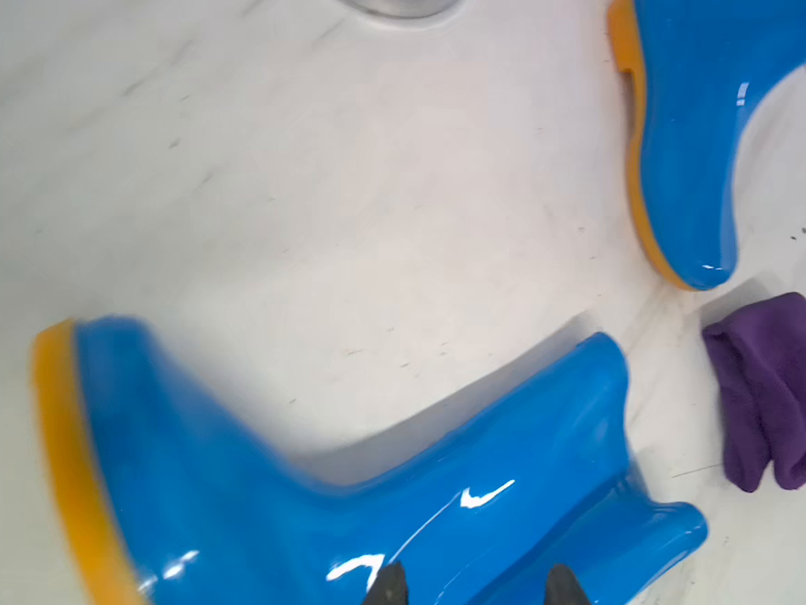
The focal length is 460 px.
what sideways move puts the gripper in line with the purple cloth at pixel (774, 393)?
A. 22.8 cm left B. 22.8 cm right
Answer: B
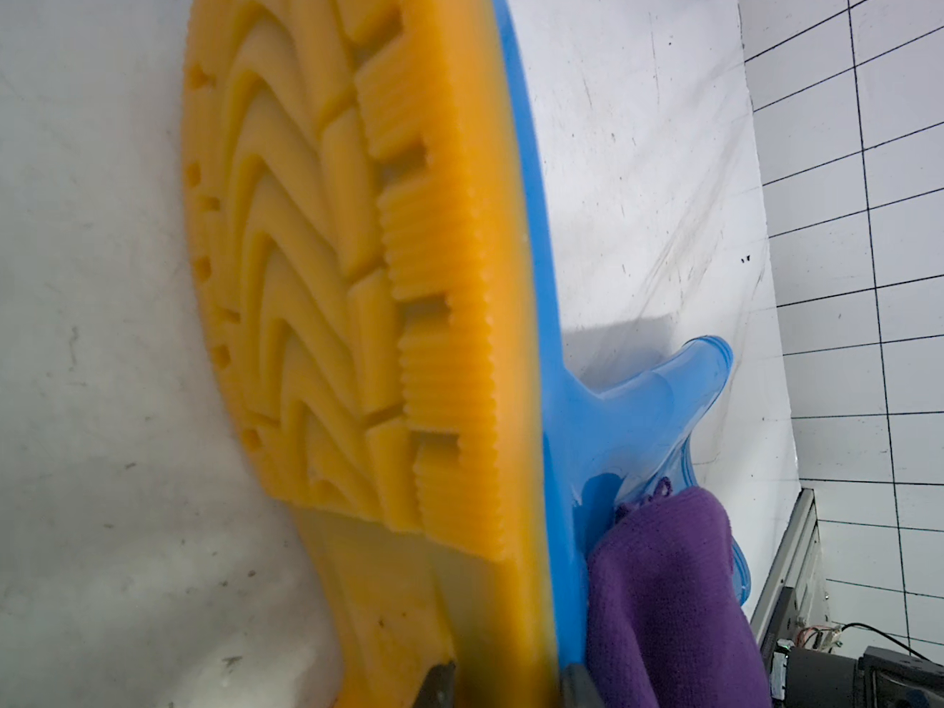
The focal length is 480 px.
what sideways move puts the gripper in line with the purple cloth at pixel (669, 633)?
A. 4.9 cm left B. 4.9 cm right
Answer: B
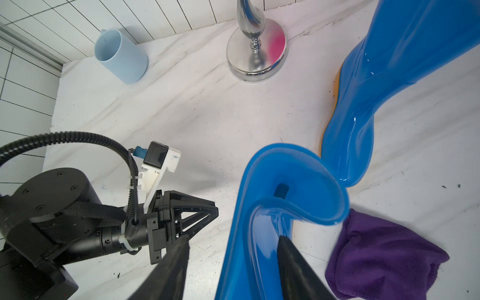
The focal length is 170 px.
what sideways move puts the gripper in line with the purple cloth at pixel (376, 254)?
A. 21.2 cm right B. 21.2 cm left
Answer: A
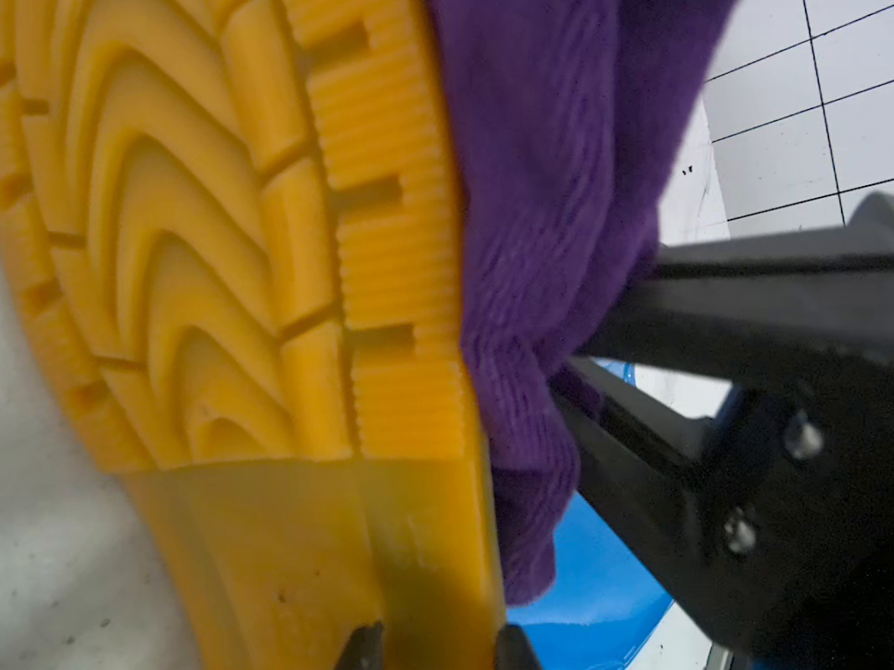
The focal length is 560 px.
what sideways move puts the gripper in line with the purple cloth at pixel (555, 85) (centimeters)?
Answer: 1.5 cm right.
